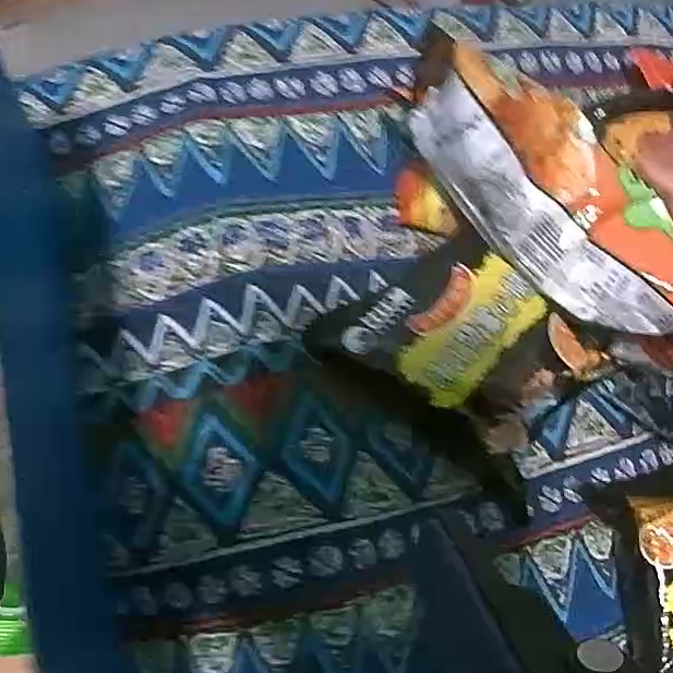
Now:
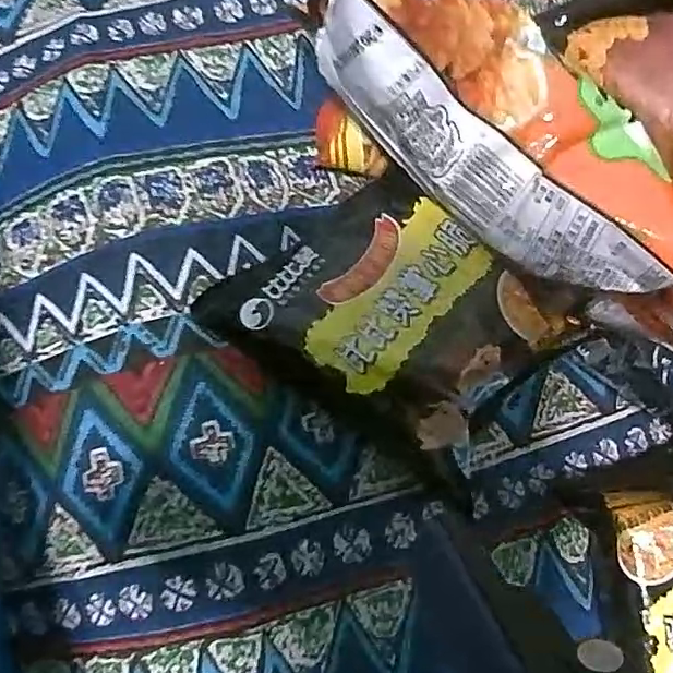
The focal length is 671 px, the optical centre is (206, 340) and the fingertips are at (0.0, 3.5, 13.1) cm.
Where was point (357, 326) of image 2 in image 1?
[440, 353]
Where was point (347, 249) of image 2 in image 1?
[430, 291]
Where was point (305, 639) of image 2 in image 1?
[389, 613]
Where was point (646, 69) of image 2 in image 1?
[667, 156]
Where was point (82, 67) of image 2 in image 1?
[200, 121]
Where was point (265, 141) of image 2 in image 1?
[355, 199]
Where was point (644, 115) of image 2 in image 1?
[664, 193]
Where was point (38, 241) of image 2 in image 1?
[163, 269]
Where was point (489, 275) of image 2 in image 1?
[544, 316]
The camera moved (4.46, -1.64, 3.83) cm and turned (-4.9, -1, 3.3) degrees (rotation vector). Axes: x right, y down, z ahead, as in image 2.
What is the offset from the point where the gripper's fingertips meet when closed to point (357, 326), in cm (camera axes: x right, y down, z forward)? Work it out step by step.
Match in image 1: (440, 353)
Lens distortion: too large to triangulate
Estimated depth ≈ 19.0 cm
Right of the camera = (x − centre x) × depth / focal length = (357 − 206) × 19.0 / 671 = 4.3 cm
Down from the camera = (y − centre y) × depth / focal length = (326 − 340) × 19.0 / 671 = -0.4 cm
Offset = (right, down, depth) − fingertips = (4.3, -0.4, 19.0) − (0.0, 3.5, 13.1) = (4.3, -3.9, 5.9) cm
Is that point where the fingertips would close? no
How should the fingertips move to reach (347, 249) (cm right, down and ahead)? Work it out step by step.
Match in image 1: (430, 291)
Lens distortion: too large to triangulate
Estimated depth ≈ 20.1 cm
Right of the camera = (x − centre x) × depth / focal length = (347 − 206) × 20.1 / 671 = 4.2 cm
Down from the camera = (y − centre y) × depth / focal length = (249 − 340) × 20.1 / 671 = -2.7 cm
Offset = (right, down, depth) − fingertips = (4.2, -2.7, 20.1) − (0.0, 3.5, 13.1) = (4.2, -6.2, 7.0) cm
Is that point where the fingertips would close? no
